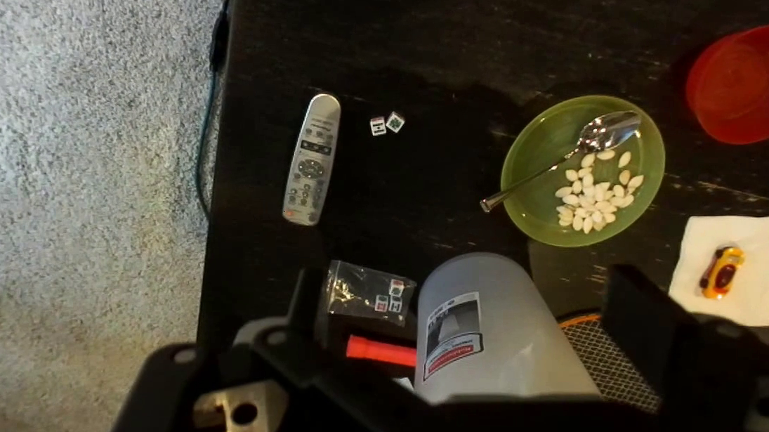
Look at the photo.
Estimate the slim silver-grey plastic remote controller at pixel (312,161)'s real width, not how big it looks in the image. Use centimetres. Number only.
4.8

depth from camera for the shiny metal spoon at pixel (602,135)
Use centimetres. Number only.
58.0

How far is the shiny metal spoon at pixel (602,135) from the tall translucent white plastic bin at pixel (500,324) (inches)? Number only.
10.1

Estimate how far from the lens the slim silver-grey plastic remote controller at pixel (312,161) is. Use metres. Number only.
0.594

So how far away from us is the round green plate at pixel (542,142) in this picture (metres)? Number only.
0.600

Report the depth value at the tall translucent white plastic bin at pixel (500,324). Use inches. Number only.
19.1

